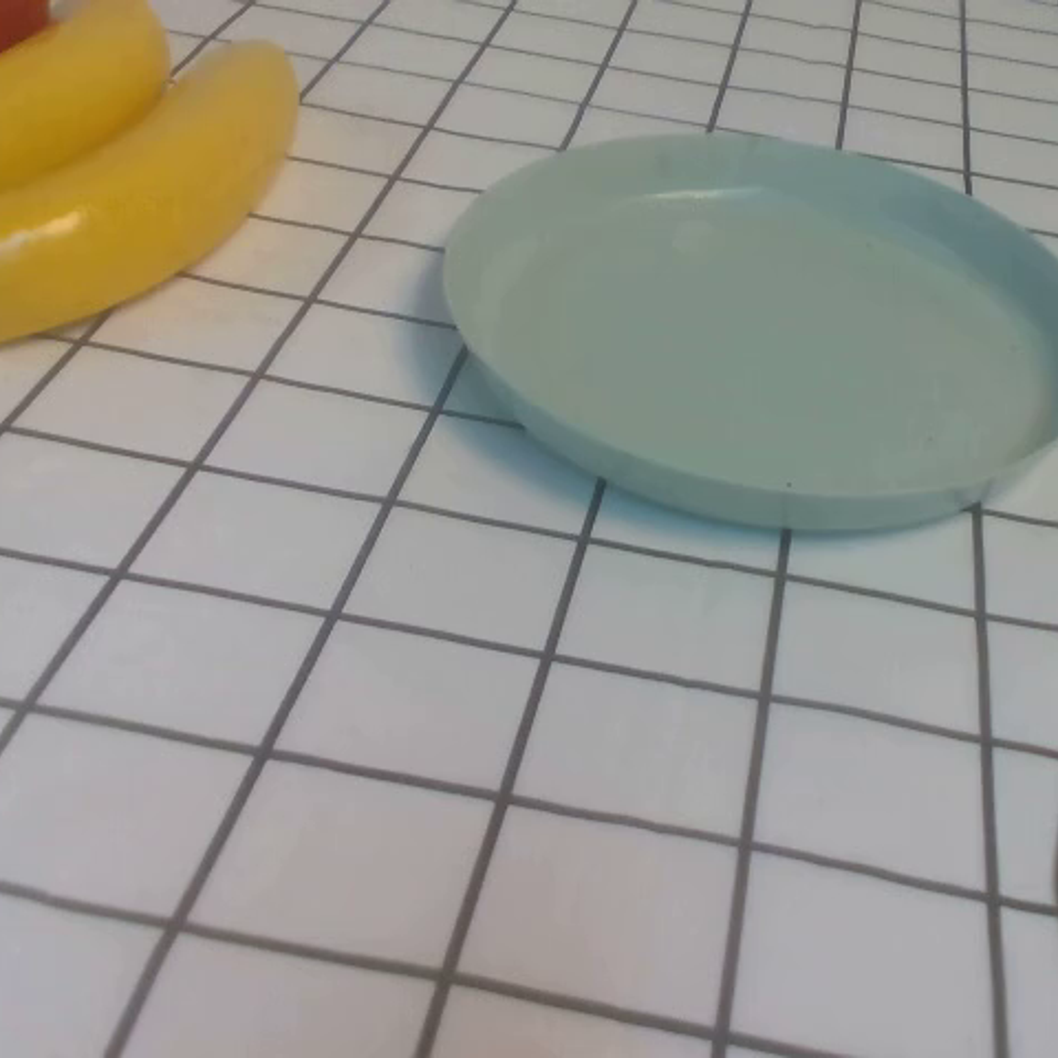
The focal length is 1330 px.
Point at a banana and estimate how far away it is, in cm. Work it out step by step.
Pixel: (67, 243)
Endpoints: (95, 150), (170, 274)
Apparent span = sqrt((170 - 95)^2 + (274 - 150)^2) = 145 px
Physical span: about 3.9 cm
Depth = focal length * physical span / apparent span = 1330 * 3.9 / 145 = 35.8 cm
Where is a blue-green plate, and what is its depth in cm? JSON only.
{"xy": [763, 331], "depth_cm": 40.7}
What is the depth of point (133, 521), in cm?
32.7
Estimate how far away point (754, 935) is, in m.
0.255
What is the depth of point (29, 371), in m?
0.363
